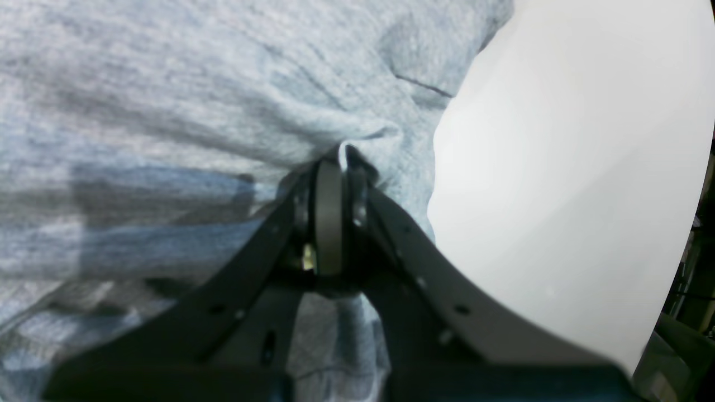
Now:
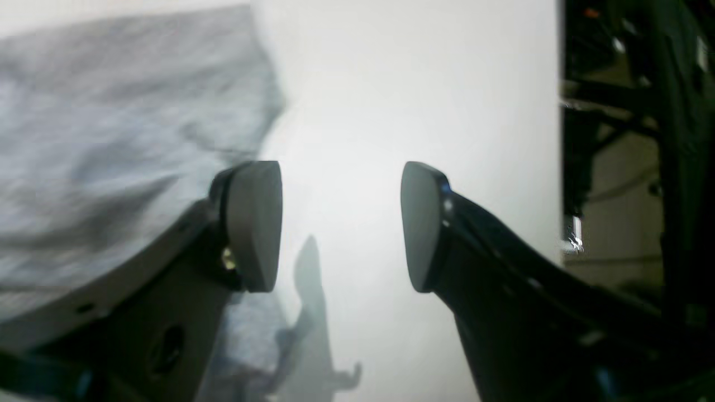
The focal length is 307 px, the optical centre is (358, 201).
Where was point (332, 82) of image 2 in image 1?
out of view
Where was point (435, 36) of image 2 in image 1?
out of view
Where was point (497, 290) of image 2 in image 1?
on the gripper
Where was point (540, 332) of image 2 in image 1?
on the gripper
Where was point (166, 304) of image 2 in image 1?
on the gripper
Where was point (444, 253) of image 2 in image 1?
on the gripper
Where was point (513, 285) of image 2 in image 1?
on the gripper
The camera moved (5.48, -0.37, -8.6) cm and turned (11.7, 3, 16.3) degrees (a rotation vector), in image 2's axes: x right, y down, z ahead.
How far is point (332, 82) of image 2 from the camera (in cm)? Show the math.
Same point in image 1: out of view, so can't triangulate
Depth by eye ≈ 21.5 cm
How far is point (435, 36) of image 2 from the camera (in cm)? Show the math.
Same point in image 1: out of view, so can't triangulate
Depth by eye ≈ 25.0 cm
